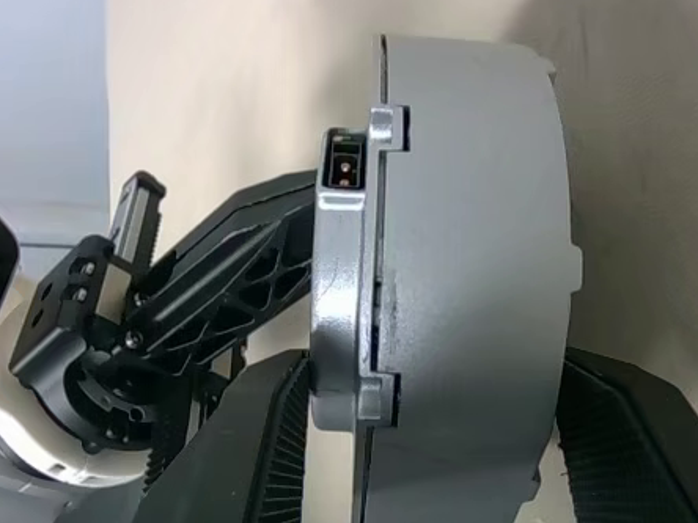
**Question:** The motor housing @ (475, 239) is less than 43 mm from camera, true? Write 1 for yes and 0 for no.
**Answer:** 0

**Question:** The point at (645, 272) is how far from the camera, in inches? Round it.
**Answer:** Approximately 4 in.

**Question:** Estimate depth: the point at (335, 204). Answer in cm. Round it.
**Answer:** Estimated at 9 cm.

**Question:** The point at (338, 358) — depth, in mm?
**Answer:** Roughly 91 mm from the viewpoint.

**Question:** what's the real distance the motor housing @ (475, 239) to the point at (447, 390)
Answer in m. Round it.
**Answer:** My estimate is 0.02 m.

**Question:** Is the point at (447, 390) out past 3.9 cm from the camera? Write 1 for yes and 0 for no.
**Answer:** 1

